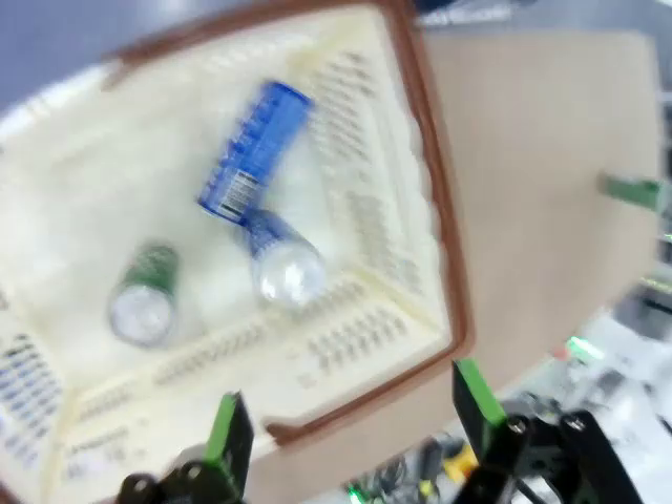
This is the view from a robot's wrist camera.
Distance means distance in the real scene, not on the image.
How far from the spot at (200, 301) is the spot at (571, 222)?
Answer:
approx. 66.9 centimeters
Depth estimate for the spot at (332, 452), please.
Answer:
approx. 53.0 centimeters
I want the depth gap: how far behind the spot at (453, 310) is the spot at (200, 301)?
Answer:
approx. 13.1 centimeters
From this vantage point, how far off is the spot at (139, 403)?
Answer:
approx. 30.5 centimeters
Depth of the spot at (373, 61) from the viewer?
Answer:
approx. 21.5 centimeters
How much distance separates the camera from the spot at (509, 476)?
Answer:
approx. 7.8 centimeters
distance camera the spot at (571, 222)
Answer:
approx. 63.7 centimeters
